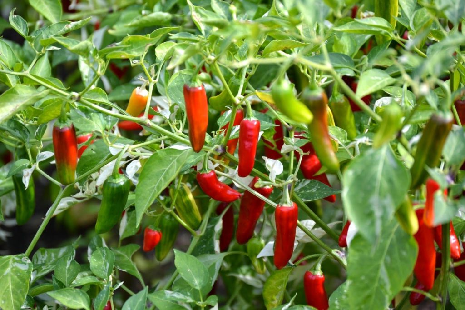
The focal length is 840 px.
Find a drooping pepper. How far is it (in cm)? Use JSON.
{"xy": [320, 128], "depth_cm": 60.9}
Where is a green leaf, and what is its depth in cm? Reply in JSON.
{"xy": [373, 190], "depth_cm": 54.3}
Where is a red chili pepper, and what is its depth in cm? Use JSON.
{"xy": [424, 253], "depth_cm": 65.7}
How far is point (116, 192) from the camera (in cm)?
79.4
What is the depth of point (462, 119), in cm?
77.4
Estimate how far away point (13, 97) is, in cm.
69.6
